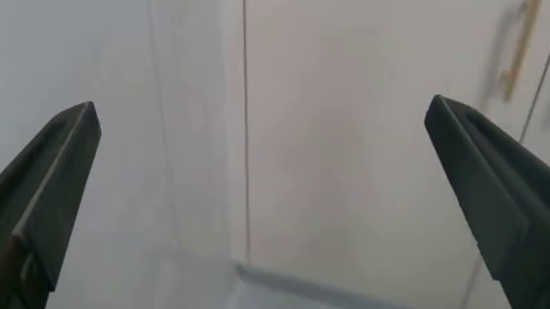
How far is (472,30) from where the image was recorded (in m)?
0.58

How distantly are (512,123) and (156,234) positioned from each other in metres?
0.51

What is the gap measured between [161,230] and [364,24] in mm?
396

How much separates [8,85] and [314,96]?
1.486 feet

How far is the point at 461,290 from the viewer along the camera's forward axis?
81.9cm

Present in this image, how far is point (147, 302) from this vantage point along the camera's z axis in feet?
1.96

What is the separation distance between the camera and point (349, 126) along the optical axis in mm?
700

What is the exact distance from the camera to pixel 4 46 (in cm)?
31.4

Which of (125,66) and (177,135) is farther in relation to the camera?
(177,135)

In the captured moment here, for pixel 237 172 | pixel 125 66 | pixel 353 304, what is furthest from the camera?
pixel 353 304

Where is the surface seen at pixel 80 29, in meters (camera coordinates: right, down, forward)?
(-0.183, -0.117, 0.391)

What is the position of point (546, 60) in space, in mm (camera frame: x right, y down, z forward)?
(338, -120, 585)

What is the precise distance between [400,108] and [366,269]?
335 mm

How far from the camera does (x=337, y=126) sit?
705 mm

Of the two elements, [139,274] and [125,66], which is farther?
[139,274]

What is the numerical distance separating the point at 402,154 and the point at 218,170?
0.30 meters

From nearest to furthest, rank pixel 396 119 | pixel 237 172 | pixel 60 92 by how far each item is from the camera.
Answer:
1. pixel 60 92
2. pixel 396 119
3. pixel 237 172

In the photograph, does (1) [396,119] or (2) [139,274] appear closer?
(2) [139,274]

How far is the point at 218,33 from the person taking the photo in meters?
0.66

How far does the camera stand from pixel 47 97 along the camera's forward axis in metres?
0.36

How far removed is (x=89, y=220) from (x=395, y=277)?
0.59 metres

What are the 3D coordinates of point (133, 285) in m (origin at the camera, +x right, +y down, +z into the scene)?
(-0.182, 0.166, 0.551)

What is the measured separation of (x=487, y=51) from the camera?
59.4cm
